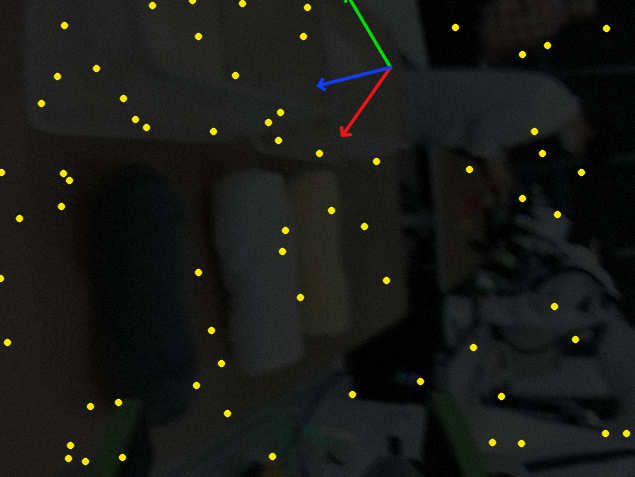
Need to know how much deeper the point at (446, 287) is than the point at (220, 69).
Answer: around 1.4 m
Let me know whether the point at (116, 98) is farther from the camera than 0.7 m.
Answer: nope
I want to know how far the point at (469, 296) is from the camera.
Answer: around 2.2 m
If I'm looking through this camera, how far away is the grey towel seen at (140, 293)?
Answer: around 0.4 m
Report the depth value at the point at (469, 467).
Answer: around 0.1 m
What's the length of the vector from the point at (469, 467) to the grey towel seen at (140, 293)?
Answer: around 0.3 m
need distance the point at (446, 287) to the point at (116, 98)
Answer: around 1.8 m
